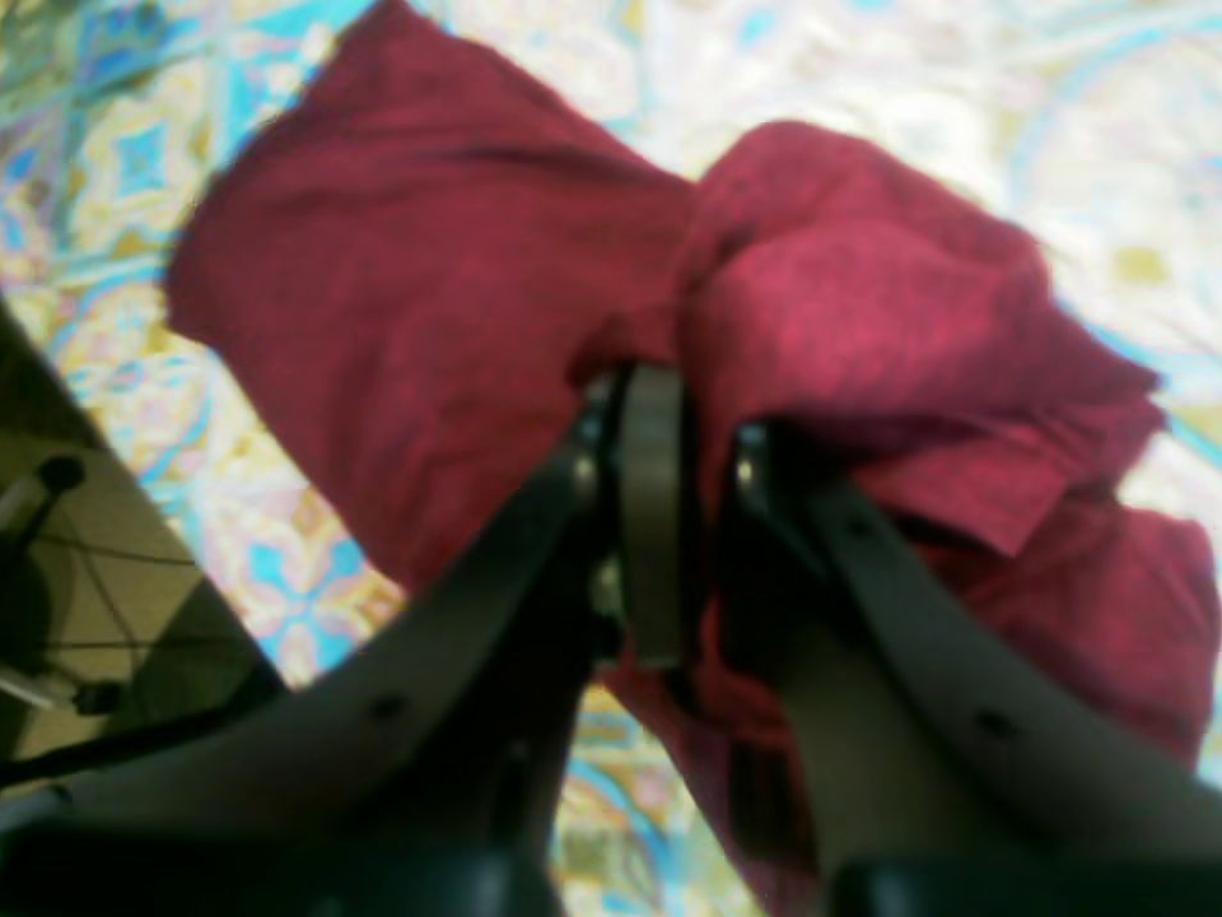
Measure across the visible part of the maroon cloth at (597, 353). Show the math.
True span ~ 32.5 cm
Edge pixels: (187, 229), (1205, 538)
Span in pixels = sqrt((1205 - 187)**2 + (538 - 229)**2) = 1064 px
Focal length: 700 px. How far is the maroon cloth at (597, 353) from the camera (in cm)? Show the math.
Depth = focal length * true span / span in pixels = 700 * 32.5 / 1064 = 21.4 cm
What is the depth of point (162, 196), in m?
0.274
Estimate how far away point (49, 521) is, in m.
1.323
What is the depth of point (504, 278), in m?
0.205
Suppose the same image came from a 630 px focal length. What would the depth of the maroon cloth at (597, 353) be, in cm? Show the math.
Depth = focal length * true span / span in pixels = 630 * 32.5 / 1064 = 19.2 cm
